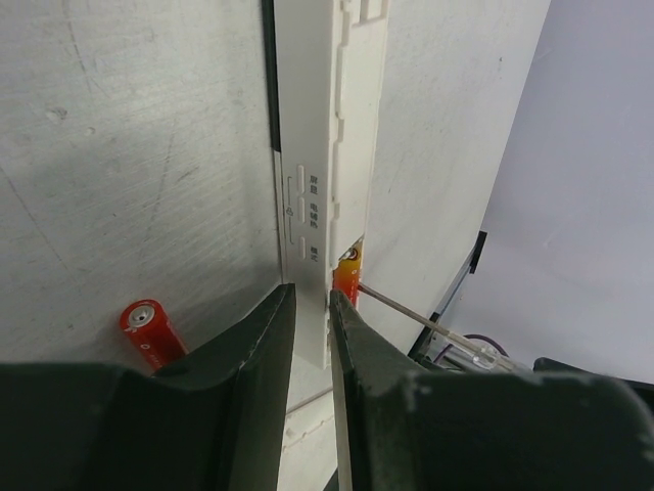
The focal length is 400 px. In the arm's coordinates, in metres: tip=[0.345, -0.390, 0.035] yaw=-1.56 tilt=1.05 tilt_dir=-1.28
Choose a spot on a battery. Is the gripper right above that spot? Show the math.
Battery: at (146, 326)
Going straight down, the gripper lands at: (309, 295)
Gap right in the image ≈ -0.057 m
Gap up in the image ≈ 0.031 m, after correcting for the viewing angle (in raw pixels, the point is below the landing spot)
Image right, in the arm's axes = (cos(yaw), sin(yaw)) = (cos(-1.56), sin(-1.56)) = (0.011, -1.000)
Image up, in the arm's axes = (-sin(yaw), cos(yaw)) = (1.000, 0.011)
Move = gap right · image right + gap up · image up = -0.057 · (0.011, -1.000) + 0.031 · (1.000, 0.011) = (0.030, 0.057) m
Target = tip + move = (0.345, -0.390) + (0.030, 0.057) = (0.375, -0.333) m
Length of the move = √(0.030² + 0.057²) = 0.064 m
Lined up (within 0.02 m)? 0.064 ≥ 0.02, so no
